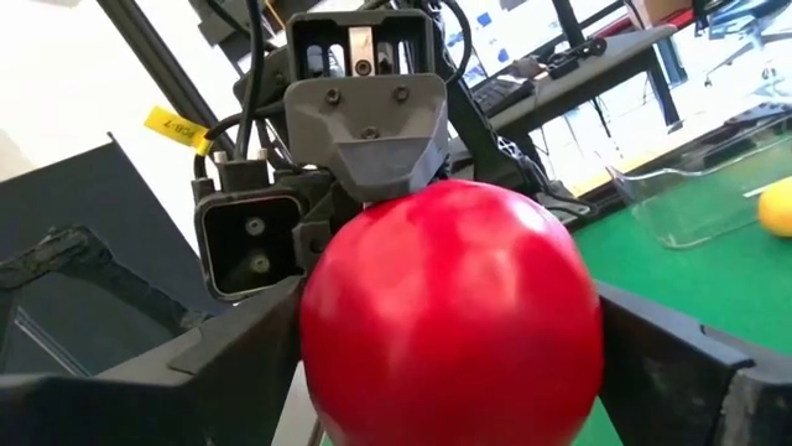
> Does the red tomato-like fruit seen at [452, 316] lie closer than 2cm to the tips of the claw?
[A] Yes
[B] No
[B] No
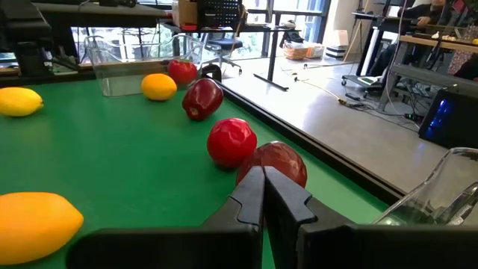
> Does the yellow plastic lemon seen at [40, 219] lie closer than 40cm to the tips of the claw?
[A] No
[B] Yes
[B] Yes
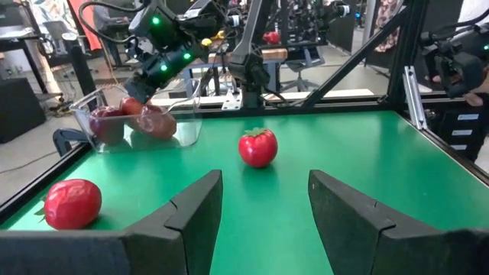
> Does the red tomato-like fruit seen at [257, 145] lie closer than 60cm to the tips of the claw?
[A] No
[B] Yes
[B] Yes
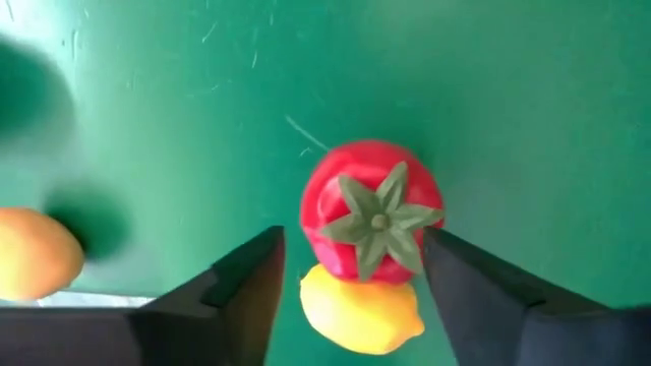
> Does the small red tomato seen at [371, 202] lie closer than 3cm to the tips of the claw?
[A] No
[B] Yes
[B] Yes
